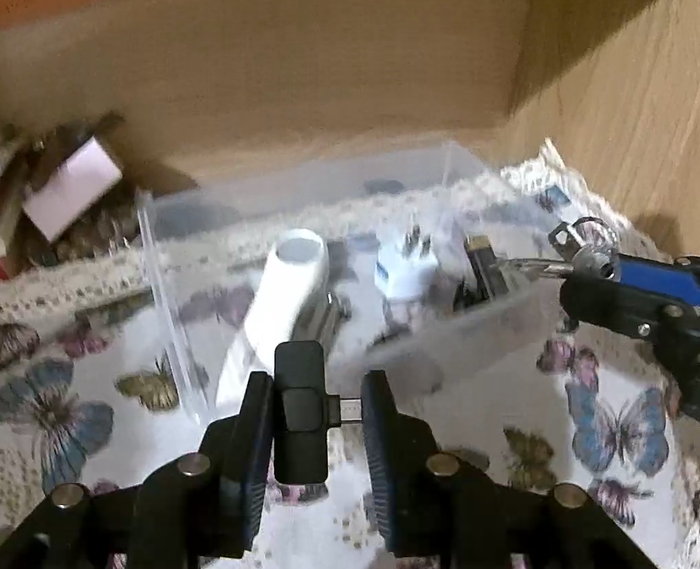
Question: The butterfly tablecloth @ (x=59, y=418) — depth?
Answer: About 19.6 cm

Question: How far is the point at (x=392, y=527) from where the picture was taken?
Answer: About 6.9 cm

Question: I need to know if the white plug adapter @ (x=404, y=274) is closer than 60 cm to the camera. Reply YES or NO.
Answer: YES

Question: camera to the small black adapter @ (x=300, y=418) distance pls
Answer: About 11.5 cm

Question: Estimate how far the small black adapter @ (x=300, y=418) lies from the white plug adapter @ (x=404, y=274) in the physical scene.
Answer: About 18.3 cm

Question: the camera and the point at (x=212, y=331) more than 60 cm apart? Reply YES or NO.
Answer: NO

